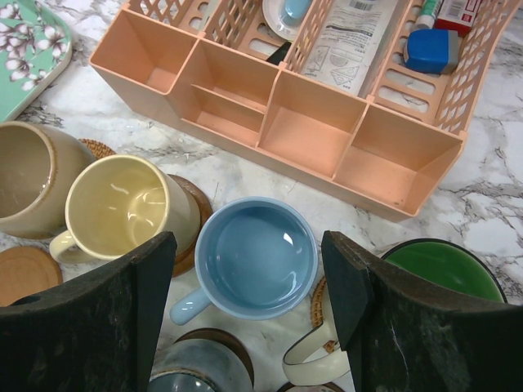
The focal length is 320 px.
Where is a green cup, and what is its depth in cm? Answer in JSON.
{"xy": [440, 261], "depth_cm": 24.2}
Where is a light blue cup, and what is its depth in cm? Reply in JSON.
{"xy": [257, 251], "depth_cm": 31.8}
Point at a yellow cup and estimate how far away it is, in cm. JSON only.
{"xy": [122, 202], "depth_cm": 30.4}
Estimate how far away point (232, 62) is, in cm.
29.8
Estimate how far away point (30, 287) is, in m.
0.324
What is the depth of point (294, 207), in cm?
33.9
